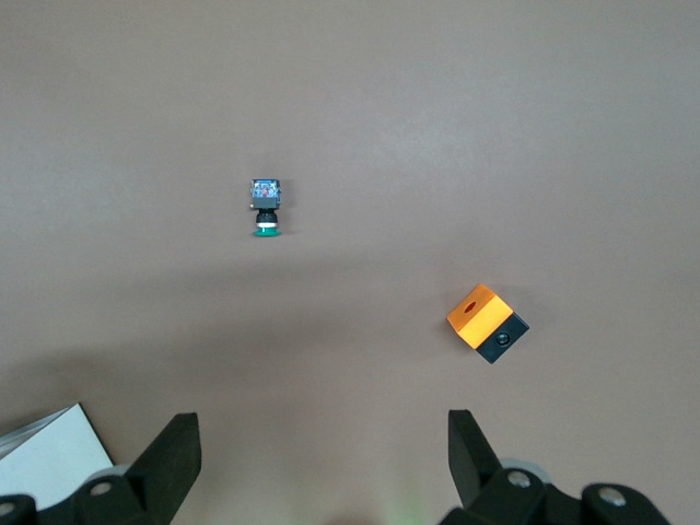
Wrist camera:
Can I get the width of the orange block @ <482, 312> in centimeters? Return JSON.
Answer:
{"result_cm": 7.0}
